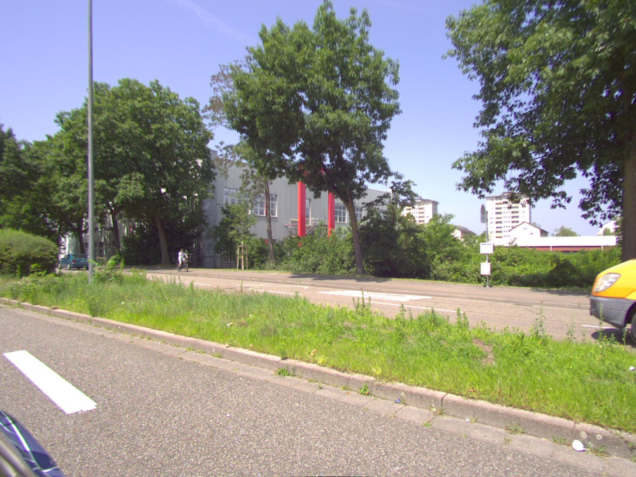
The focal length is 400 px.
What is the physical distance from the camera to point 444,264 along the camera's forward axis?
28985 mm

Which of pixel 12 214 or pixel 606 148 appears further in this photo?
pixel 12 214

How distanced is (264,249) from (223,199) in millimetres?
13486

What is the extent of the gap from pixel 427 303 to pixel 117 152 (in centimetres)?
2821

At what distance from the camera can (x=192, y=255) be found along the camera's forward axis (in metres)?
48.4

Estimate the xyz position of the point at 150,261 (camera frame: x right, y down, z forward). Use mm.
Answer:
(-17595, 2357, 42481)

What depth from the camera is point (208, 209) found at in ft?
155

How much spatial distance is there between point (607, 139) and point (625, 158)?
1.05 meters

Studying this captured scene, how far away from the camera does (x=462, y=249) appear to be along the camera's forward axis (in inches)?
1167

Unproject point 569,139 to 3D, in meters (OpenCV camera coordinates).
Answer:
(8.77, -3.34, 13.45)

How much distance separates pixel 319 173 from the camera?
2165cm

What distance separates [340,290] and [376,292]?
1908 mm

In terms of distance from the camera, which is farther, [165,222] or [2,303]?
[165,222]

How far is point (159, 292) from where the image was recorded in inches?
384

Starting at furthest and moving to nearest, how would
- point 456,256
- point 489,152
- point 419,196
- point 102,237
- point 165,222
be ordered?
1. point 102,237
2. point 165,222
3. point 456,256
4. point 419,196
5. point 489,152

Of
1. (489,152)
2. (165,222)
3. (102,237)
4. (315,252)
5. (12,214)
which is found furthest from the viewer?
(102,237)

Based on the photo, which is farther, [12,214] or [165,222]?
[12,214]

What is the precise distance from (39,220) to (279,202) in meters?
35.0

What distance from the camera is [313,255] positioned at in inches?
1340

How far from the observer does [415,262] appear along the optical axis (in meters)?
25.7

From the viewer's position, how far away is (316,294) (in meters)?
14.6

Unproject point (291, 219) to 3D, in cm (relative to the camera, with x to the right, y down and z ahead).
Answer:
(-369, -271, 5703)

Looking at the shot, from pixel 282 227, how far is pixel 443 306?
149ft
